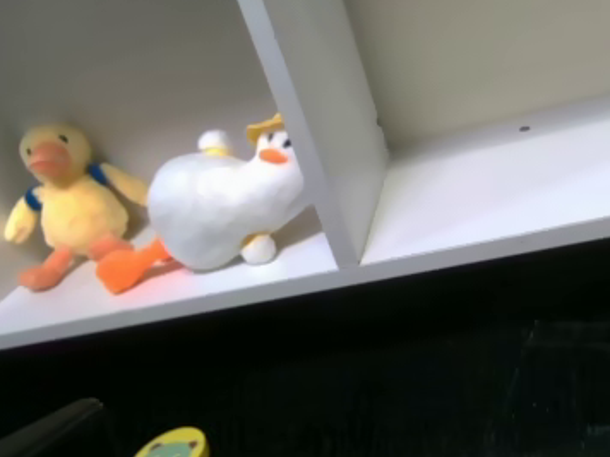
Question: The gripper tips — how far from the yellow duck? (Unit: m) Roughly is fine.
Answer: 0.42 m.

